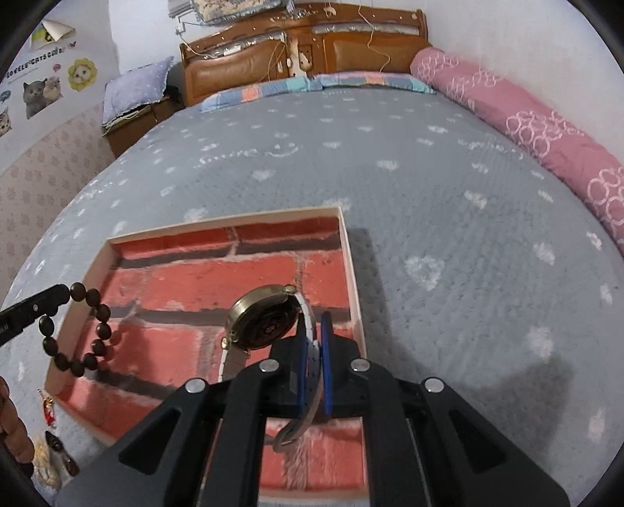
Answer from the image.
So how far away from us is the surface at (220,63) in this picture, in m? around 1.186m
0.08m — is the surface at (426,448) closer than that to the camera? yes
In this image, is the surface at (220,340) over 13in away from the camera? no
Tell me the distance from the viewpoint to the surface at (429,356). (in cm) around 15.2cm
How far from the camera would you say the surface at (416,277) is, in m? around 0.203m
